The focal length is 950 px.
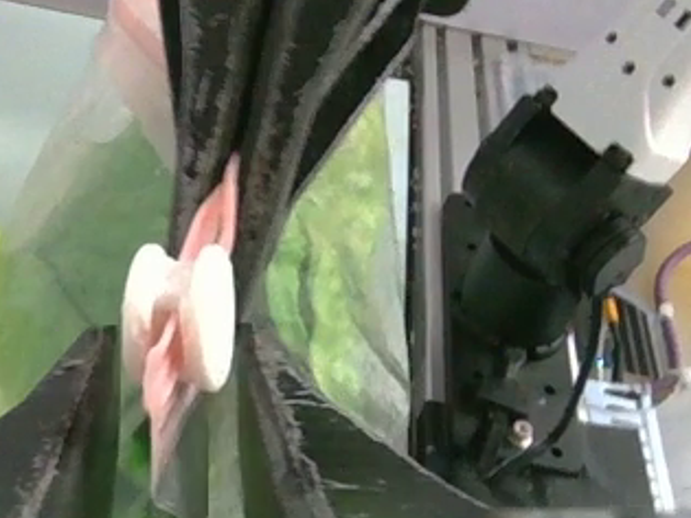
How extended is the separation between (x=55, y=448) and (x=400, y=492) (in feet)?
0.113

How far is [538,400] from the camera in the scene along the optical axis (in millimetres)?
535

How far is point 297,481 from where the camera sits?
8.9 cm

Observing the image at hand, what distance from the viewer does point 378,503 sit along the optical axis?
0.273 feet

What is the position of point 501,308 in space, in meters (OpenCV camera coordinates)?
(0.081, 0.026, 0.534)

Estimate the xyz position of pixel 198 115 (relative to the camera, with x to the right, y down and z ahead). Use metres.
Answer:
(-0.022, -0.021, 0.137)

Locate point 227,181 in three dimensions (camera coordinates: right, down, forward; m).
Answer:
(-0.018, -0.012, 0.141)

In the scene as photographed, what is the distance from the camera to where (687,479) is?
0.538 metres

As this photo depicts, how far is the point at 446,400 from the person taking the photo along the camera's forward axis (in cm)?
52.8

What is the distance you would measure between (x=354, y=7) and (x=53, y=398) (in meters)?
0.069

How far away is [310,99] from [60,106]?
20.79 inches

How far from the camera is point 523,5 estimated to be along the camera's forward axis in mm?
778

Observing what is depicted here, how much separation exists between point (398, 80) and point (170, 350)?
2.055ft

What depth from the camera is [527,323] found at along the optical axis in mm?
532

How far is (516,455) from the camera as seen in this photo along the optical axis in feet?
1.658

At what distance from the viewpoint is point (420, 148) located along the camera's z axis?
2.254 feet

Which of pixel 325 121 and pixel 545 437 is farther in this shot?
pixel 545 437

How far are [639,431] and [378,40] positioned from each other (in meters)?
0.422

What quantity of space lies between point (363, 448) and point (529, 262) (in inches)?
15.89
